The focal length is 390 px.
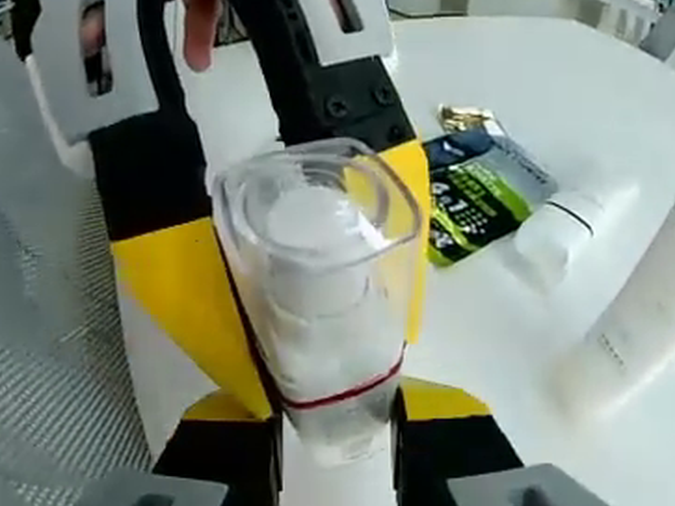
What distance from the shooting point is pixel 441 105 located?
1.199 feet

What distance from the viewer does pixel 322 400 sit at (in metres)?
0.081

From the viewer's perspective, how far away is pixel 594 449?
5.61 inches

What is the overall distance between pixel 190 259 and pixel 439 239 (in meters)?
0.194

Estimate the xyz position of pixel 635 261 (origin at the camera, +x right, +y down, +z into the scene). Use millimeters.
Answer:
(213, 13, 223)

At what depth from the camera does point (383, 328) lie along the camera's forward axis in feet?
0.235

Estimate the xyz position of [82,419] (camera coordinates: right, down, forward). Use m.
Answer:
(-0.124, 0.086, 0.150)

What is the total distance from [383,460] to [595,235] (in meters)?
0.188

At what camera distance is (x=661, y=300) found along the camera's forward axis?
0.326 ft

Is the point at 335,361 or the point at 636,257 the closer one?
the point at 335,361

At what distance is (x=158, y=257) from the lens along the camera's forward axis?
0.223 feet

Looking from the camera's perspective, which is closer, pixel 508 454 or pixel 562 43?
pixel 508 454

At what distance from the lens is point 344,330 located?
0.067 metres

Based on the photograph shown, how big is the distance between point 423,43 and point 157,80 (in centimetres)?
56.9

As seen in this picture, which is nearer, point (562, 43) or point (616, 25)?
point (562, 43)

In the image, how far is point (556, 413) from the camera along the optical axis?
0.159 meters

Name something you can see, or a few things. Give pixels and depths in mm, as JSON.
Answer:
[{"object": "white bottle", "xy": [318, 294], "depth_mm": 61}, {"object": "white tube", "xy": [560, 229], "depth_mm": 208}]

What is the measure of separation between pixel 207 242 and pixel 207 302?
0.012 m
